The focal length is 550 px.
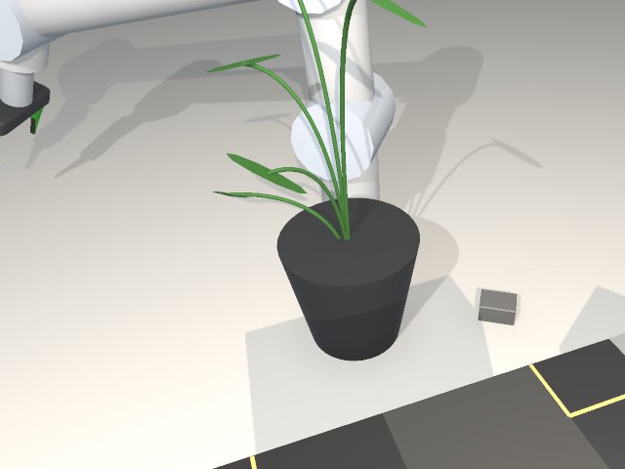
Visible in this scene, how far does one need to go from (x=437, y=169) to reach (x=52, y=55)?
4.031 ft

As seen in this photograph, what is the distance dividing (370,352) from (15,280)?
1.688 feet

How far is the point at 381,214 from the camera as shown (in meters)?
0.59

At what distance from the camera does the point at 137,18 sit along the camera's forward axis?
0.64m

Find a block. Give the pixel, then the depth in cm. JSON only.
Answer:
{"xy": [497, 307], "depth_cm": 61.1}

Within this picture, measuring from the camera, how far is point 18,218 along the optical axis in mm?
914

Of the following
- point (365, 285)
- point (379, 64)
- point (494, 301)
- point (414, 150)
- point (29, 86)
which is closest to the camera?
point (365, 285)

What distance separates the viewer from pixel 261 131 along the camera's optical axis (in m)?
1.08

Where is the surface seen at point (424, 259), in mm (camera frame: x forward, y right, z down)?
(726, 149, 33)

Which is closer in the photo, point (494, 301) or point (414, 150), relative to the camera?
point (494, 301)

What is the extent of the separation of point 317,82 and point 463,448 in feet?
1.53

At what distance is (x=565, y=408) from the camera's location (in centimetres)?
19.8

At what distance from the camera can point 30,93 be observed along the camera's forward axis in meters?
0.81

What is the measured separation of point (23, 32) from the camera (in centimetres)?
68.6

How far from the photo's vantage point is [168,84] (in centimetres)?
132.3

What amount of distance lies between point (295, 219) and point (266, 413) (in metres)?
0.20

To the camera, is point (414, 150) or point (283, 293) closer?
point (283, 293)

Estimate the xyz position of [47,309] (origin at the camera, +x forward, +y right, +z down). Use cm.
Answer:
(72.9, -34.2, 9.7)
